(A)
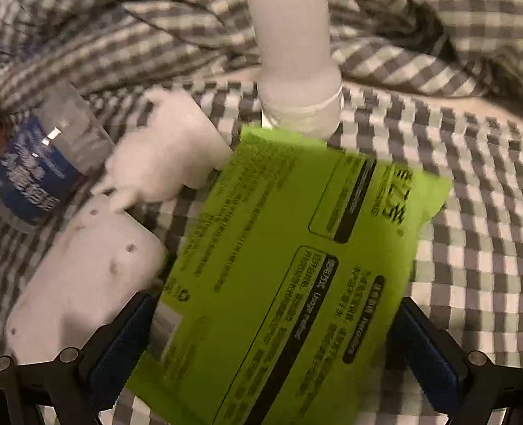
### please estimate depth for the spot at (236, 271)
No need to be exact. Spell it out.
nine centimetres

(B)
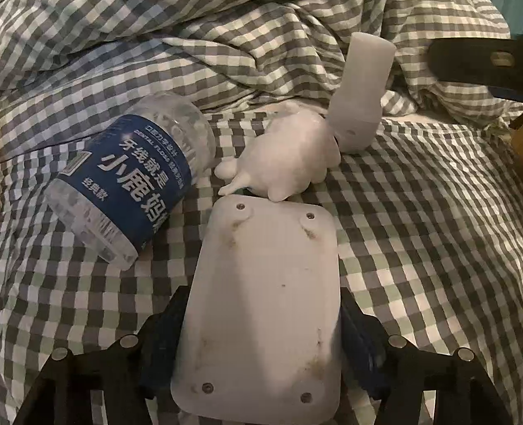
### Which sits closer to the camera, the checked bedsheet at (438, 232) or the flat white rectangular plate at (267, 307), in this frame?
the flat white rectangular plate

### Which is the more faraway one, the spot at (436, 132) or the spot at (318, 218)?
the spot at (436, 132)

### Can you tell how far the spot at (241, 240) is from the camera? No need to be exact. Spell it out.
twelve centimetres

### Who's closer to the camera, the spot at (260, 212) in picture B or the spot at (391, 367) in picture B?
the spot at (391, 367) in picture B

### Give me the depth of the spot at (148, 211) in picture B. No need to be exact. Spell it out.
eleven centimetres

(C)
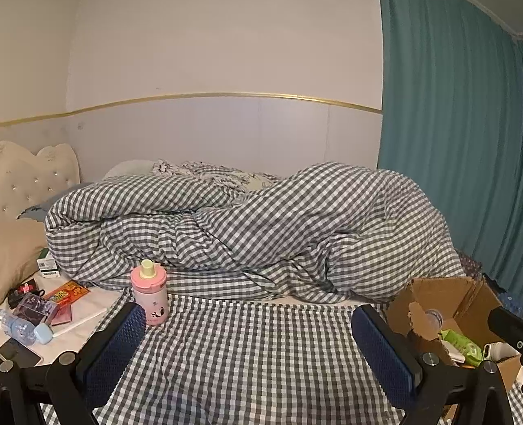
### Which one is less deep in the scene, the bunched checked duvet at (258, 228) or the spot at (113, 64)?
the bunched checked duvet at (258, 228)

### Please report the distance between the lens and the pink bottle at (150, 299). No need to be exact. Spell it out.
forty-nine centimetres

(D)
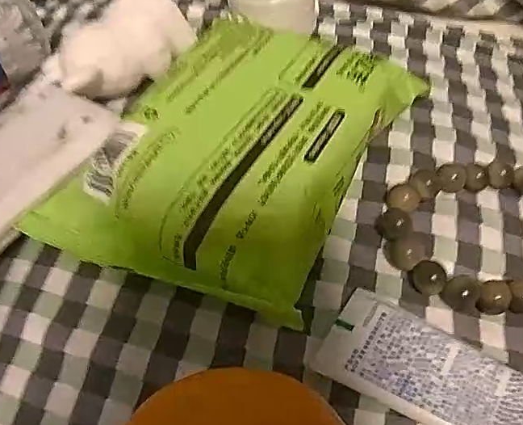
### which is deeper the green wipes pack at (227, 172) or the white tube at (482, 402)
the green wipes pack

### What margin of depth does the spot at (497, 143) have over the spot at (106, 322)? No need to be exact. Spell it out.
five centimetres

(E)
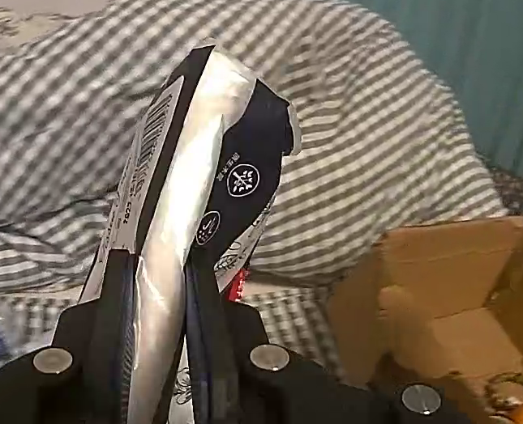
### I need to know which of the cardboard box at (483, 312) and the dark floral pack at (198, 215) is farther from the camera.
the cardboard box

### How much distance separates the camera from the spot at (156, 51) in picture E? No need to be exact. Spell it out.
forty-seven centimetres

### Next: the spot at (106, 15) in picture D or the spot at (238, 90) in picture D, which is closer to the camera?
the spot at (238, 90) in picture D

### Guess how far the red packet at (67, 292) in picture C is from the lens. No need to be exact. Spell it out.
fifty-five centimetres

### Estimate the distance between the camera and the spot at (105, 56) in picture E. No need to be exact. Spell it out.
forty-five centimetres

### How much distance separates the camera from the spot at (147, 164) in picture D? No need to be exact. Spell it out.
sixteen centimetres

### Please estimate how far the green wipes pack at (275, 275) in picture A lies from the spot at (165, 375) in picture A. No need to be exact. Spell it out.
five centimetres

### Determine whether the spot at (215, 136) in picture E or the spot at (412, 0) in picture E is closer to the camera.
the spot at (215, 136) in picture E

